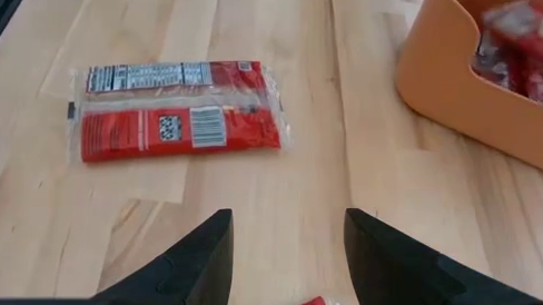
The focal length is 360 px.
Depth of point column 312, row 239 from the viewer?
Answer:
approximately 281 mm
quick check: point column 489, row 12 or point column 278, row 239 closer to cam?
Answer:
point column 278, row 239
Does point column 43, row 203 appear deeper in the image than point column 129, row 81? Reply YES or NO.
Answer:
NO
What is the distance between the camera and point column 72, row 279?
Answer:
approximately 233 mm
